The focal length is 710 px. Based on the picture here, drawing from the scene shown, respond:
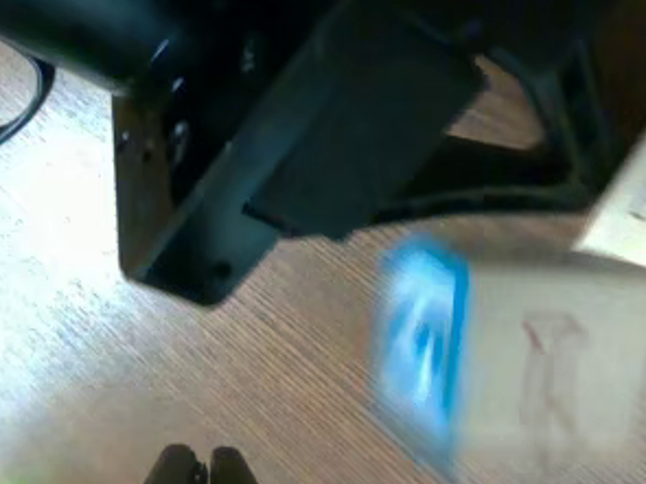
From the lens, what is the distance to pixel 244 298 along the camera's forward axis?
0.754 ft

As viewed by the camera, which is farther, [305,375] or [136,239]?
[305,375]

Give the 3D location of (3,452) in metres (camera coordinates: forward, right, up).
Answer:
(0.313, -0.149, -0.099)

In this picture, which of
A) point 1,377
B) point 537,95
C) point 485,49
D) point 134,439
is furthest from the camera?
point 1,377

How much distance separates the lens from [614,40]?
6.61 inches

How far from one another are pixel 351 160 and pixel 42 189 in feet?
0.710

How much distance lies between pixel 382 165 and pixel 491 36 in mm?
18

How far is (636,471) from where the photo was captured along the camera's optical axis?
0.185 meters

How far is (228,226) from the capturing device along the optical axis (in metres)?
0.083

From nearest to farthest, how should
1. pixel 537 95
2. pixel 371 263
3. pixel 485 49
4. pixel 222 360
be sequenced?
1. pixel 485 49
2. pixel 537 95
3. pixel 371 263
4. pixel 222 360

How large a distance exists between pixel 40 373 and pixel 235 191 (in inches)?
9.58

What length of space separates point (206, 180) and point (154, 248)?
1.1cm

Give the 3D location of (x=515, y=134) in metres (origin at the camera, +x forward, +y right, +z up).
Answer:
(0.182, 0.045, 0.026)

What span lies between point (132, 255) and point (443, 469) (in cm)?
14.6

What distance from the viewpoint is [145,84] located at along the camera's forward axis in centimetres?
9.8

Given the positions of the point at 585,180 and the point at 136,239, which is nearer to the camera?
the point at 136,239

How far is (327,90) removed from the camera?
0.075 metres

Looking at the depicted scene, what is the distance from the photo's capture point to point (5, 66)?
26.3 cm

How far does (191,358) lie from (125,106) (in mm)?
148

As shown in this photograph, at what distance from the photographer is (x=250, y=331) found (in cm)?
23.2

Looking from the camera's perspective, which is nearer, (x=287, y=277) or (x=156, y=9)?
(x=156, y=9)

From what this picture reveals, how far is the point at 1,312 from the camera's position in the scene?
0.965 ft

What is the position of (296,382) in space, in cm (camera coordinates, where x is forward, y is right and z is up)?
(22.6, -0.9, -4.4)
